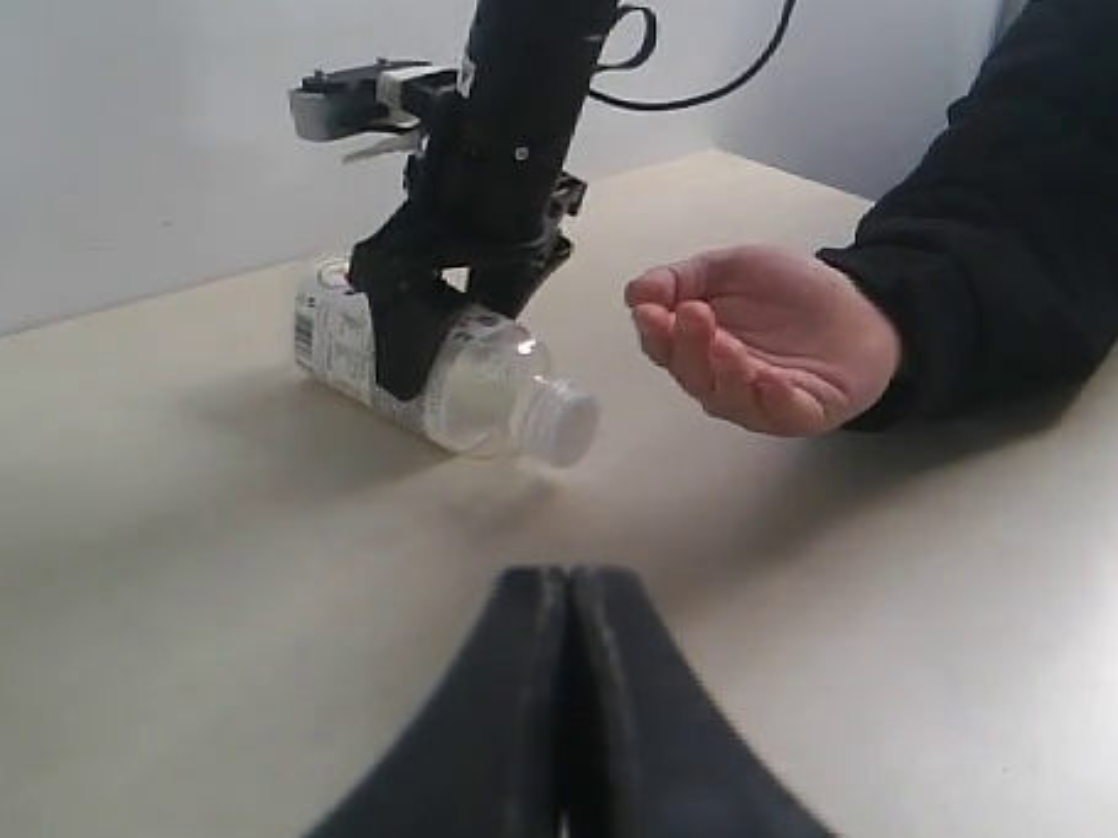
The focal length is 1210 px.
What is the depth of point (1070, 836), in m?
0.410
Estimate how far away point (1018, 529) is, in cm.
57.4
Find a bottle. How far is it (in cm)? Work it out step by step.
Location: (490, 401)
Edges: (421, 432), (467, 308)
Apparent size = √((467 − 421)² + (432 − 308)²) = 132 px
Real size ≈ 6.4 cm
Distance = focal length × real size / apparent size = 1210 × 6.4 / 132 = 58.7 cm
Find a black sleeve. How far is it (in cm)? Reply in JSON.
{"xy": [1052, 207], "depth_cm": 73.9}
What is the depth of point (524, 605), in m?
0.106
